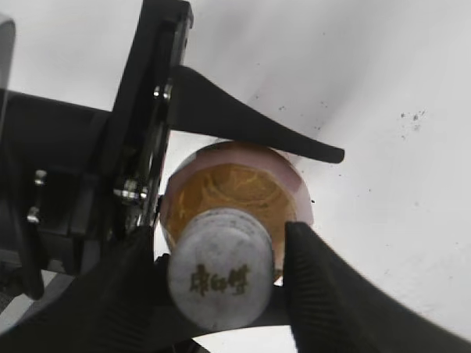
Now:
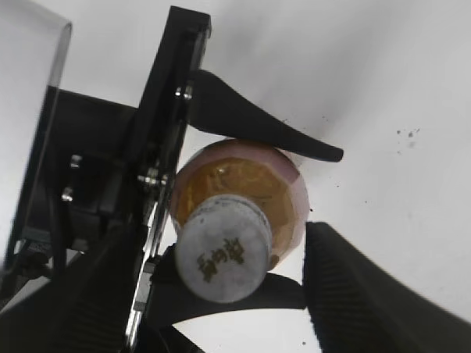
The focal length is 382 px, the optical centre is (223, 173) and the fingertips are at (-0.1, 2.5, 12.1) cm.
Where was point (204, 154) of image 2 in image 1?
[198, 158]
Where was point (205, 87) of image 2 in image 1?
[185, 86]
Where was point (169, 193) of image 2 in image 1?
[156, 201]
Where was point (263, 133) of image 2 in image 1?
[256, 135]
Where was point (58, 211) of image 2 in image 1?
[26, 231]
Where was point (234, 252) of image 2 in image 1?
[233, 276]
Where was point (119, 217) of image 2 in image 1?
[94, 237]
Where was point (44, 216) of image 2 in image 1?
[10, 238]
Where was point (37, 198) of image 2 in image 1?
out of view
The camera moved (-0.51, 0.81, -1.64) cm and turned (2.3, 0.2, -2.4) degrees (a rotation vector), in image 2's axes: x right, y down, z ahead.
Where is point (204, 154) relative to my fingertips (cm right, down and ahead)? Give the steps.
Same point in image 1: (198, 158)
Lens distortion: small
Corrected for the turn = (198, 158) rotated by (-2.3, -0.2, 2.4) degrees = (197, 172)
Shift in y = 172 − 154 = 18 px
Pixels from centre = 172 − 173 = -1 px
Depth = (focal length × move down − pixels from centre × move ahead) / shift = (382 × 0.81 − (-1) × (-1.64)) / 18 = (309.42 − 1.64) / 18 = 307.78 / 18 = 17.1 cm
Right of the camera = (x − centre x) × depth / focal length = (204 − 223) × 17.1 / 382 = -0.9 cm
Down from the camera = (y − centre y) × depth / focal length = (154 − 173) × 17.1 / 382 = -0.9 cm
From the fingertips = (right, down, depth) − fingertips = (-0.9, -0.9, 17.1) − (-0.1, 2.5, 12.1) = (-0.8, -3.4, 5.0) cm
Between the fingers? no
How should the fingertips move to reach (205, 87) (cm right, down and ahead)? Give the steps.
Same point in image 1: (185, 86)
Lens distortion: small, but the point shifts too little to triangulate reliably
Depth ≈ 15.4 cm
Right of the camera = (x − centre x) × depth / focal length = (205 − 223) × 15.4 / 382 = -0.7 cm
Down from the camera = (y − centre y) × depth / focal length = (87 − 173) × 15.4 / 382 = -3.5 cm
From the fingertips = (right, down, depth) − fingertips = (-0.7, -3.5, 15.4) − (-0.1, 2.5, 12.1) = (-0.6, -6.0, 3.3) cm
Between the fingers? no
